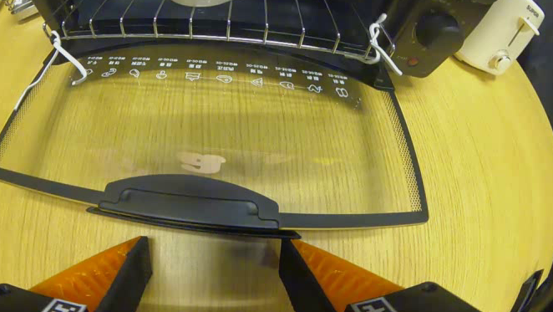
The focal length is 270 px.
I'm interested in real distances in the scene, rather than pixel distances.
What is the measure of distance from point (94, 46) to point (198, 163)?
128 millimetres

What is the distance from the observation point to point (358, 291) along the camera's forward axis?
0.092 metres

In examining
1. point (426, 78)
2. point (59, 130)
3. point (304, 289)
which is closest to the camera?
point (304, 289)

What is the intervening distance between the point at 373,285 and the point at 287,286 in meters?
0.052

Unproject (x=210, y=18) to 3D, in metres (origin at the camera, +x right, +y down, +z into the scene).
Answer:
(-0.040, -0.103, 0.151)

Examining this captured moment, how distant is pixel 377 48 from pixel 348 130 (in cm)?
7.2

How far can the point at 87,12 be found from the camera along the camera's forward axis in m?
0.135

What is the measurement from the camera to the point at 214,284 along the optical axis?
13.4 centimetres

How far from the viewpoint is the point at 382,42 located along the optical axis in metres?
0.170

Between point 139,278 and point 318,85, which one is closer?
point 139,278

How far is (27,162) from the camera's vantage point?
0.406 feet

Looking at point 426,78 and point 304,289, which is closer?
point 304,289

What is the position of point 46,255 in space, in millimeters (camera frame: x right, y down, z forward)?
(-144, 83, 116)

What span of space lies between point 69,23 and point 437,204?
1.057 feet

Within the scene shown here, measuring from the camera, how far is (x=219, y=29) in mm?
158

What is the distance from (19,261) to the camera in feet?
0.351

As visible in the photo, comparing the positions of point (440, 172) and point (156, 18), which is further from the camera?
point (440, 172)

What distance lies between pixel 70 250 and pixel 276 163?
150 millimetres

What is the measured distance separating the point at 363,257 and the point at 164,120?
16.6 cm

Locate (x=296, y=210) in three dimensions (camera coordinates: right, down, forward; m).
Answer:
(0.013, 0.037, 0.159)

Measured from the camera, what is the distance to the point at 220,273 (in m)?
0.138

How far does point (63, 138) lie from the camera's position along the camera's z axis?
0.141 metres

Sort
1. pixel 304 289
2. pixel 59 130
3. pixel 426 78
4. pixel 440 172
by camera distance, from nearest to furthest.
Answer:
1. pixel 304 289
2. pixel 59 130
3. pixel 440 172
4. pixel 426 78
